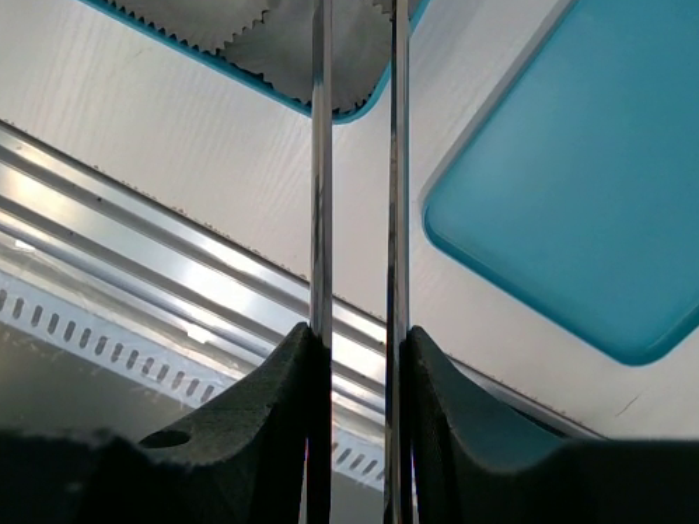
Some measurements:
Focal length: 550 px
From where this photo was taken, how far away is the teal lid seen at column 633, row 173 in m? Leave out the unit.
0.295
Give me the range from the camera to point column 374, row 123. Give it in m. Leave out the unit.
0.293
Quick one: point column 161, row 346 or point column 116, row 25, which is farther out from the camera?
point column 161, row 346
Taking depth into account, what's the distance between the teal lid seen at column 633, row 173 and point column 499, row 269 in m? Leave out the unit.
0.091
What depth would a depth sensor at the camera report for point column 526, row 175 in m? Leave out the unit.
0.300
